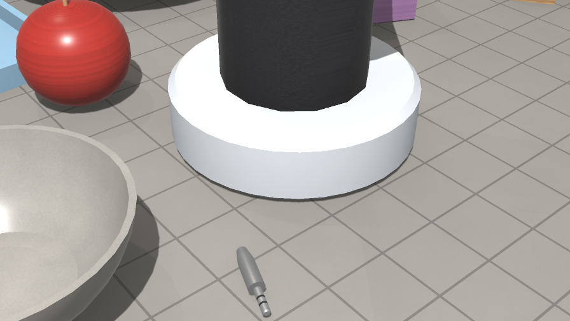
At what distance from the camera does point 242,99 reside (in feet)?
1.131

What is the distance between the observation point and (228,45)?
336 millimetres

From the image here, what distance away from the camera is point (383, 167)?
342 mm

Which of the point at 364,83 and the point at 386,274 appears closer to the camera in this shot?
the point at 386,274

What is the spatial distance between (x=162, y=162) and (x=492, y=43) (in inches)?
9.58

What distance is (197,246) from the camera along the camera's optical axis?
312mm

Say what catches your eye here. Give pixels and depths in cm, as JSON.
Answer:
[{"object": "plug", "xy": [252, 278], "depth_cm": 28.7}]

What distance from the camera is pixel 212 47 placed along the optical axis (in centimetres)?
38.9

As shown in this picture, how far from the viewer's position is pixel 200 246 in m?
0.312

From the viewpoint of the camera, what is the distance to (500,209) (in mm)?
334

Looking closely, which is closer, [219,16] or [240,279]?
[240,279]

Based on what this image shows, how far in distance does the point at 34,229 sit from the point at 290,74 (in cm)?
13.4

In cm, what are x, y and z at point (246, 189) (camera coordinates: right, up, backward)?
(-1.8, -1.4, -33.5)

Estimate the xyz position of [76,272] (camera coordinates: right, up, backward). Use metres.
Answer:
(-0.086, -0.046, -0.292)

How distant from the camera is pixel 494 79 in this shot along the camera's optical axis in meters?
0.433

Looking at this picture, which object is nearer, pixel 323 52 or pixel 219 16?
pixel 323 52

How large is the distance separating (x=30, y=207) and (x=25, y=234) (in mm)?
13

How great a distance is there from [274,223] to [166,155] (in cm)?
7.8
